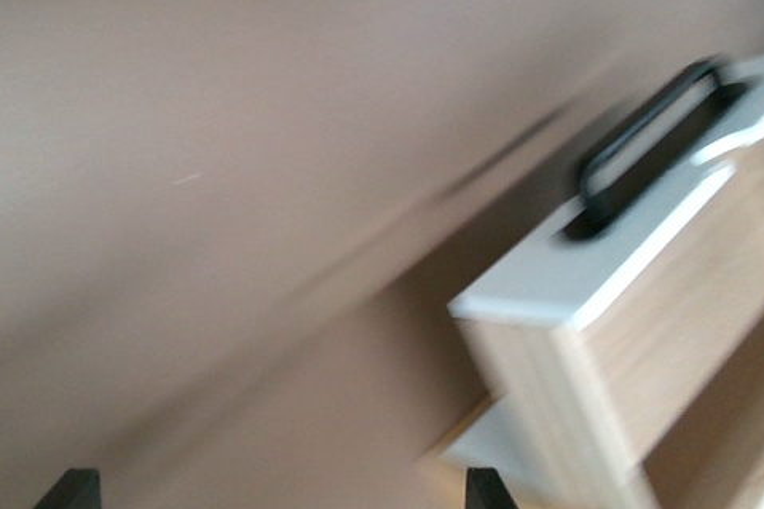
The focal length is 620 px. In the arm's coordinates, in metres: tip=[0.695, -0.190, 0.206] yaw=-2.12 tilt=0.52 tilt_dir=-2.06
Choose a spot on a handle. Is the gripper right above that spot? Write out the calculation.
Handle: pixel (597, 201)
Going straight down, the gripper lands at: (118, 341)
Error right in the image ≈ 0.234 m
Error up in the image ≈ 0.074 m
Image right, in the arm's axes = (cos(yaw), sin(yaw)) = (cos(-2.12), sin(-2.12)) = (-0.522, -0.853)
Image up, in the arm's axes = (-sin(yaw), cos(yaw)) = (0.853, -0.522)
Move = error right × image right + error up × image up = 0.234 × (-0.522, -0.853) + 0.074 × (0.853, -0.522) = (-0.059, -0.238) m
New position = tip + move = (0.695, -0.190) + (-0.059, -0.238) = (0.636, -0.428) m
Distance to move = √((-0.059)² + (-0.238)²) = 0.245 m
Lined up (within 0.02 m)? 0.245 ≥ 0.02, so no
